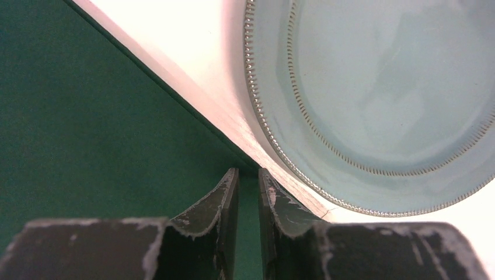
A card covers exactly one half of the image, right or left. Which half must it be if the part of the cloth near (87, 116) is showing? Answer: Right
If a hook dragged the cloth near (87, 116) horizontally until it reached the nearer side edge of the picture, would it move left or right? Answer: Left
